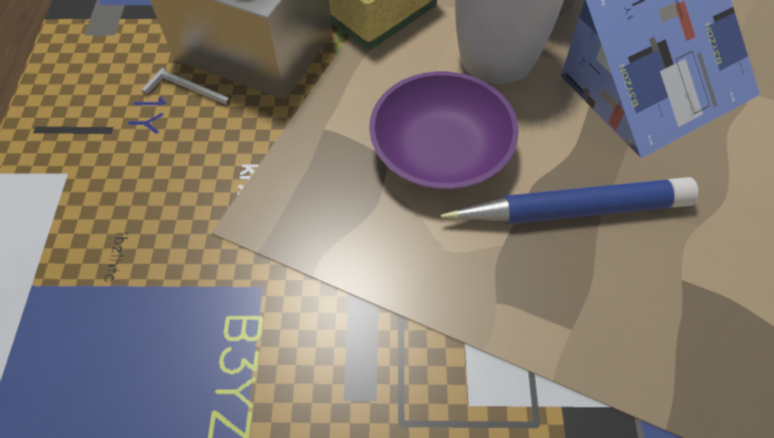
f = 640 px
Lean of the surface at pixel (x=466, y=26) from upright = 5 degrees
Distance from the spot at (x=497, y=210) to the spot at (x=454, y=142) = 55mm
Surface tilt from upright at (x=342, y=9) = 0 degrees
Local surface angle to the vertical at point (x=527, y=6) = 1 degree
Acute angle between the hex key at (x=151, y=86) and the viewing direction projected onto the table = 61 degrees
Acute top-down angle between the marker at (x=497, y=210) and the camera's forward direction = 85 degrees
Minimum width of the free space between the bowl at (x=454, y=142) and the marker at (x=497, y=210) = 10mm
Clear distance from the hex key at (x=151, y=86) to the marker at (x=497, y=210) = 150mm
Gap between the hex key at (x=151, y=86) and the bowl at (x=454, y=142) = 92mm
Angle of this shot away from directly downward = 31 degrees
